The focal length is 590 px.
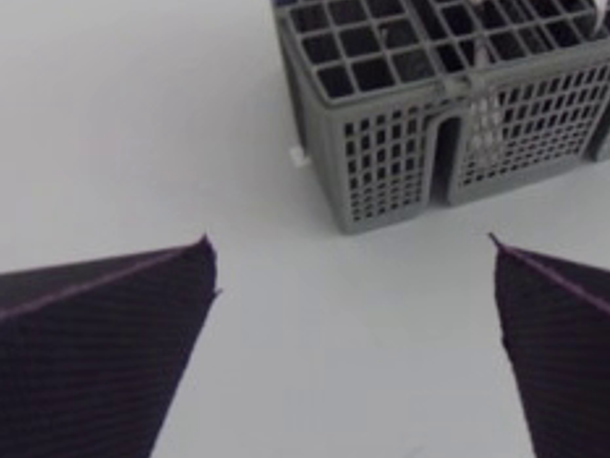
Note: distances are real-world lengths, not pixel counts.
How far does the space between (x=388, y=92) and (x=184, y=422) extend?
0.644ft

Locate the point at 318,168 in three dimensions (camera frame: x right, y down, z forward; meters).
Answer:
(0.007, -0.034, 0.334)

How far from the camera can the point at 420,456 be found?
0.277 meters

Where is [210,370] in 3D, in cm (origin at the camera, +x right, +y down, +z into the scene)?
(-5.1, 7.6, 30.9)

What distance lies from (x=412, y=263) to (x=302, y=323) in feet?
0.224

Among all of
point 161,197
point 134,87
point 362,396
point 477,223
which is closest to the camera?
point 362,396

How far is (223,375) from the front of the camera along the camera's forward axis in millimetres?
307

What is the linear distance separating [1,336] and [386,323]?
0.874 feet

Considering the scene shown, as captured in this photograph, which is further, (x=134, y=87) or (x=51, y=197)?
(x=134, y=87)

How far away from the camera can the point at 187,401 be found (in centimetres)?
30.2

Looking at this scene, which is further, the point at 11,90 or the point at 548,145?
the point at 11,90

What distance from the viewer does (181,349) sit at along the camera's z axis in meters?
0.106

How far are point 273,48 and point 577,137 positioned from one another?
0.217 m

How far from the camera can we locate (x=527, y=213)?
328mm

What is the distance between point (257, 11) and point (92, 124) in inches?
5.85

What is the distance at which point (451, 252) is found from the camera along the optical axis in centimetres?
32.4

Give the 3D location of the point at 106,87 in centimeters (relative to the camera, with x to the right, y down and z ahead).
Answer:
(-14.6, -9.6, 40.4)

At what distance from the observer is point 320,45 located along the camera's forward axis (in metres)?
0.248

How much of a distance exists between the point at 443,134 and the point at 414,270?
0.079 meters

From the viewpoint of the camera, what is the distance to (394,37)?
25.0cm

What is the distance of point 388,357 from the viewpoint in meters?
0.302

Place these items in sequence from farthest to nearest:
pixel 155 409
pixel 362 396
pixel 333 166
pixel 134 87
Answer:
pixel 134 87 → pixel 362 396 → pixel 333 166 → pixel 155 409

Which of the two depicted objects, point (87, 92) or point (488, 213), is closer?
point (488, 213)
